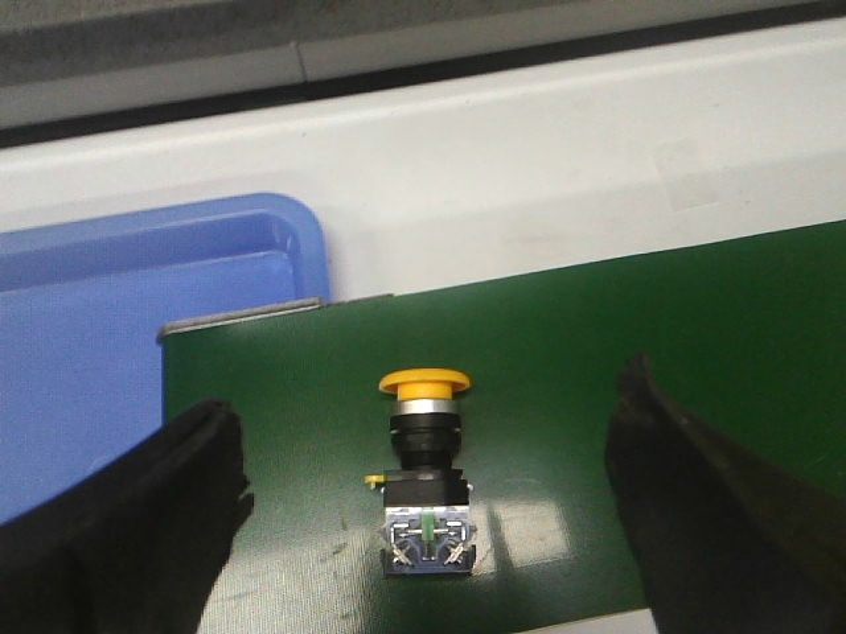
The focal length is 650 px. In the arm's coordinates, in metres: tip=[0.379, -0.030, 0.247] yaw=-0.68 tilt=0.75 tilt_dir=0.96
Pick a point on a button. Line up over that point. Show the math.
Button: pixel (423, 468)
Going straight down, the gripper lands at: (431, 522)
Offset right in the image: about -0.004 m
Offset up in the image: about 0.020 m
Image right, in the arm's axes = (cos(yaw), sin(yaw)) = (cos(-0.68), sin(-0.68)) = (0.778, -0.629)
Image up, in the arm's axes = (-sin(yaw), cos(yaw)) = (0.629, 0.778)
Move = offset right * image right + offset up * image up = -0.004 * (0.778, -0.629) + 0.020 * (0.629, 0.778) = (0.009, 0.018) m
New position = tip + move = (0.379, -0.030) + (0.009, 0.018) = (0.388, -0.012) m
Distance to move = sqrt(0.009^2 + 0.018^2) = 0.02012 m
Lined up to begin with (within 0.02 m)? 0.02012 >= 0.02, so no
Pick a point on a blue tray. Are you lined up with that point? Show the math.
Blue tray: pixel (147, 358)
Going straight down, the gripper lands at: (431, 522)
Offset right in the image: about -0.159 m
Offset up in the image: about 0.086 m
Image right, in the arm's axes = (cos(yaw), sin(yaw)) = (cos(-0.68), sin(-0.68)) = (0.778, -0.629)
Image up, in the arm's axes = (-sin(yaw), cos(yaw)) = (0.629, 0.778)
Move = offset right * image right + offset up * image up = -0.159 * (0.778, -0.629) + 0.086 * (0.629, 0.778) = (-0.070, 0.167) m
New position = tip + move = (0.379, -0.030) + (-0.070, 0.167) = (0.309, 0.137) m
Distance to move = sqrt((-0.070)^2 + 0.167^2) = 0.181 m
Lined up (within 0.02 m)? 0.181 >= 0.02, so no
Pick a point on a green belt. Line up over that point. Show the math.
Green belt: pixel (661, 344)
Going straight down, the gripper lands at: (431, 522)
Offset right in the image: about 0.098 m
Offset up in the image: about 0.077 m
Image right, in the arm's axes = (cos(yaw), sin(yaw)) = (cos(-0.68), sin(-0.68)) = (0.778, -0.629)
Image up, in the arm's axes = (-sin(yaw), cos(yaw)) = (0.629, 0.778)
Move = offset right * image right + offset up * image up = 0.098 * (0.778, -0.629) + 0.077 * (0.629, 0.778) = (0.125, -0.002) m
New position = tip + move = (0.379, -0.030) + (0.125, -0.002) = (0.504, -0.032) m
Distance to move = sqrt(0.125^2 + (-0.002)^2) = 0.125 m
Lined up to begin with (within 0.02 m)? 0.125 >= 0.02, so no
